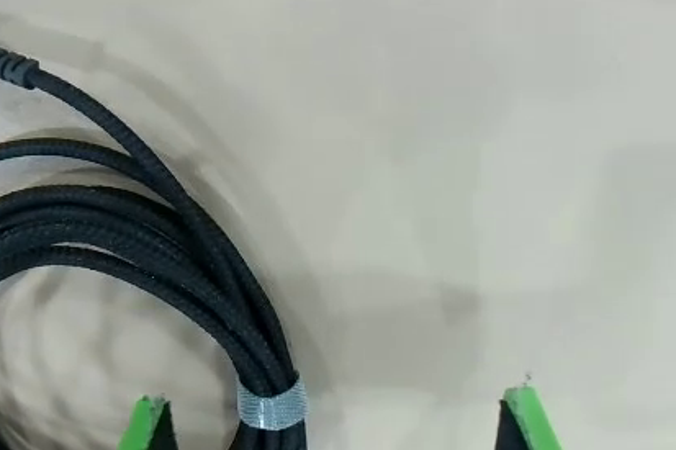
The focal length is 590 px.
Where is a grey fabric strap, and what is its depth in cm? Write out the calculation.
Position in the image: (270, 414)
Edges: (237, 406), (306, 403)
Size in the image = sqrt((306 - 237)**2 + (406 - 403)**2) = 69 px
True size ~ 1.8 cm
Distance from the camera = focal length * true size / size in the image = 590 * 1.8 / 69 = 15.4 cm
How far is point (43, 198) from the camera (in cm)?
13.2
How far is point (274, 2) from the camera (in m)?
0.129
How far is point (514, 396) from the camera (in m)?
0.129
